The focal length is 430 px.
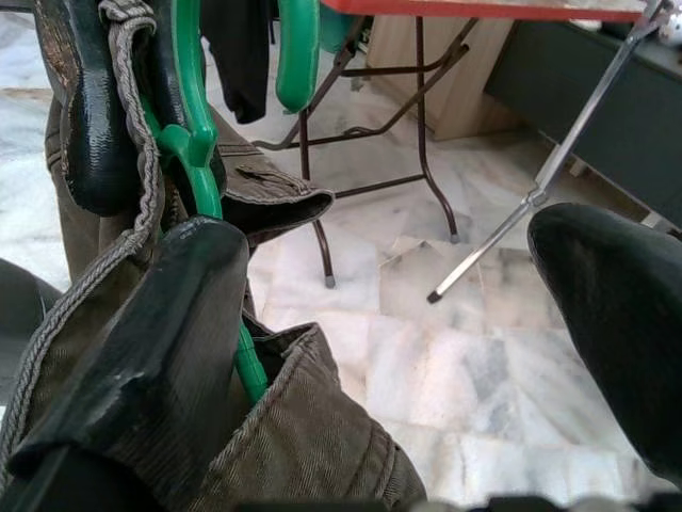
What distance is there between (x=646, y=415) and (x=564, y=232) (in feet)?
0.119

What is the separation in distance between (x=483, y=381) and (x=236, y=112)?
0.792m

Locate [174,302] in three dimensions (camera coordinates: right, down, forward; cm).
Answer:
(-2.5, 0.8, 6.3)

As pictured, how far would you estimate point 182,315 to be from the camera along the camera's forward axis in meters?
0.062

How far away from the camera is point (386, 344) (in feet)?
3.312

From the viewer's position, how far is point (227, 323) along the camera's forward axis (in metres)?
0.079

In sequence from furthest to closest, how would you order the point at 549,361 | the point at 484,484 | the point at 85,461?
the point at 549,361 > the point at 484,484 > the point at 85,461

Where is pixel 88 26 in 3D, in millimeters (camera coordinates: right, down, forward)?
(-68, -59, 112)

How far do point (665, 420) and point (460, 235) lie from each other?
4.282ft

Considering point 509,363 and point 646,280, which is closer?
point 646,280

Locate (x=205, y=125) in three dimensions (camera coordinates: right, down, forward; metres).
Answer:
(-0.036, -0.032, 0.109)

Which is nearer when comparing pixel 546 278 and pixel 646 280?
pixel 646 280

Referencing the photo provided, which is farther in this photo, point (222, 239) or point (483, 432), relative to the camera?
point (483, 432)

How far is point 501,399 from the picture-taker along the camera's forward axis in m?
0.975

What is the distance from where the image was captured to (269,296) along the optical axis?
102.9 cm

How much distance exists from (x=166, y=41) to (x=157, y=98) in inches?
0.65

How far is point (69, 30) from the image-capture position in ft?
0.366

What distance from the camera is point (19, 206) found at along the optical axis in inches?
41.22

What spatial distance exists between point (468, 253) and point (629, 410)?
1250 mm

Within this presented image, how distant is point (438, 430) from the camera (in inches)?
35.36

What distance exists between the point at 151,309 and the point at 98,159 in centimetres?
5.6

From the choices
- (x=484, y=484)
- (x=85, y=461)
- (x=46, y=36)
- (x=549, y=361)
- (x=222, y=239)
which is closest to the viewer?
(x=85, y=461)

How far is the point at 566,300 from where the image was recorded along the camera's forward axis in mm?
89
